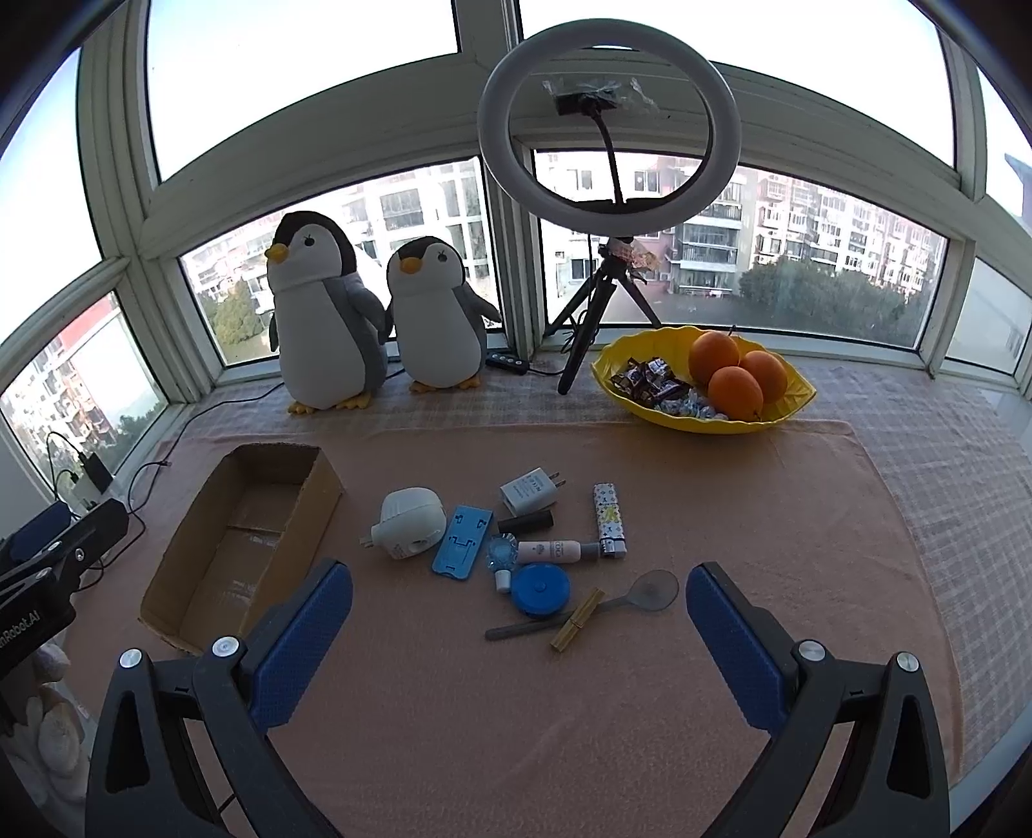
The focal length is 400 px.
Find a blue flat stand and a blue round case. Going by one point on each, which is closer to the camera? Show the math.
Blue flat stand: at (463, 540), depth ≈ 36.8 cm
Blue round case: at (540, 588), depth ≈ 31.7 cm
Depths: 31.7 < 36.8
Closer: blue round case
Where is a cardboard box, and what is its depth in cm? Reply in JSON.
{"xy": [239, 535], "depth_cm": 38.9}
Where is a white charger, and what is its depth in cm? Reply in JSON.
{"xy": [531, 492], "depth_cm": 38.2}
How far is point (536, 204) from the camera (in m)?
0.367
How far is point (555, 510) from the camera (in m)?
0.390
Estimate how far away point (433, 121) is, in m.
0.351
